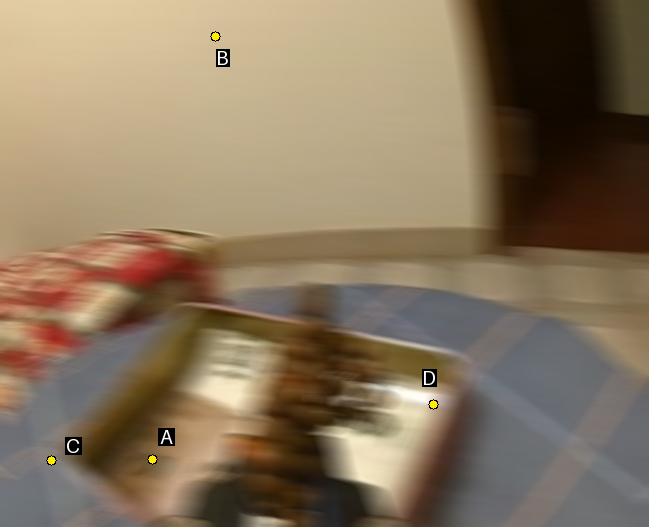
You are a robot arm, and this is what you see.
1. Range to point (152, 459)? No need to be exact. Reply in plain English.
Along the camera's viewing axis, point (152, 459) is 24 cm out.
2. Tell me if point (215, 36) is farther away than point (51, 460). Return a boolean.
true
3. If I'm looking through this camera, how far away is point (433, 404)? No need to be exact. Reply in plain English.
Point (433, 404) lies at roughly 23 cm from the camera.
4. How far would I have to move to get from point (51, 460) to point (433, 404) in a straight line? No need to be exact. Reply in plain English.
The Euclidean distance from point (51, 460) to point (433, 404) measures 29 cm.
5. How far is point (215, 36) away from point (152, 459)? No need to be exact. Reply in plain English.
Point (152, 459) lies at a distance from point (215, 36) of about 129 cm.
